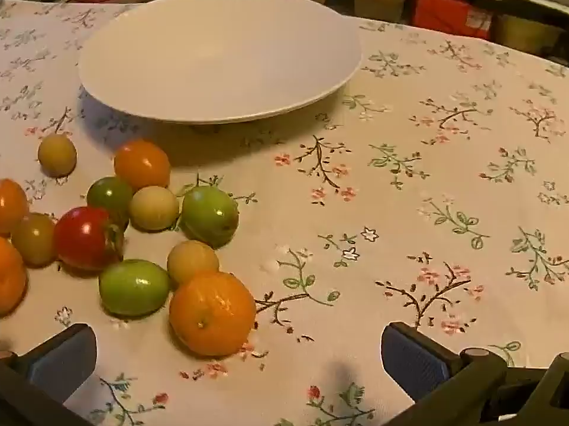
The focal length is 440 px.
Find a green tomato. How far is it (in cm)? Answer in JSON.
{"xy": [112, 194], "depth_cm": 24.1}
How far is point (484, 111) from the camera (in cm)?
30.1
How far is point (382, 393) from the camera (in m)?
0.17
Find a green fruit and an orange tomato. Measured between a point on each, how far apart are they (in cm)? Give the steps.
Green fruit: pixel (135, 288), depth ≈ 20.1 cm
Orange tomato: pixel (141, 162), depth ≈ 25.0 cm
Offset across the image ≈ 6.6 cm
Depth offset = 25.0 - 20.1 = 4.9 cm
Straight-line distance = sqrt(offset across the image^2 + depth offset^2) = sqrt(6.6^2 + 4.9^2) = 8.2 cm
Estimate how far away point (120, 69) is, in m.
0.32
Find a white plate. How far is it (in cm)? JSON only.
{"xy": [230, 53], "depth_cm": 35.5}
